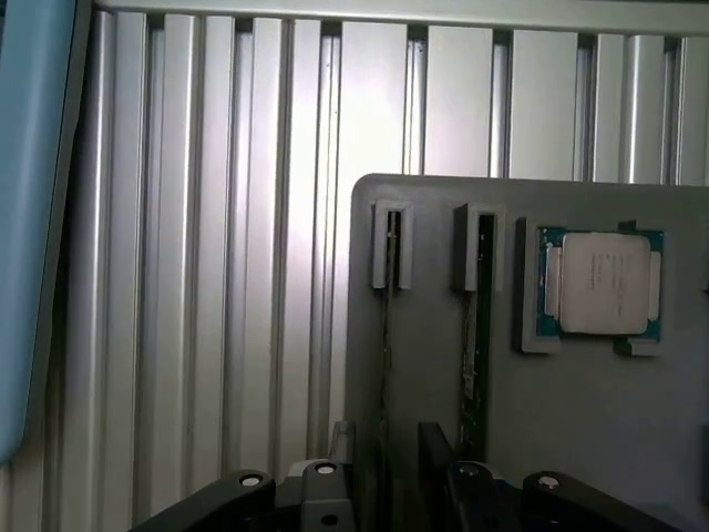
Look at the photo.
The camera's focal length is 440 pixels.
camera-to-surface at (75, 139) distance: 0.196 m
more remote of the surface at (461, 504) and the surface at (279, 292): the surface at (279, 292)
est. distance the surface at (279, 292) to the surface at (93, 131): 0.111 m
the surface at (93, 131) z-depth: 0.196 m
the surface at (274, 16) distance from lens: 0.199 m
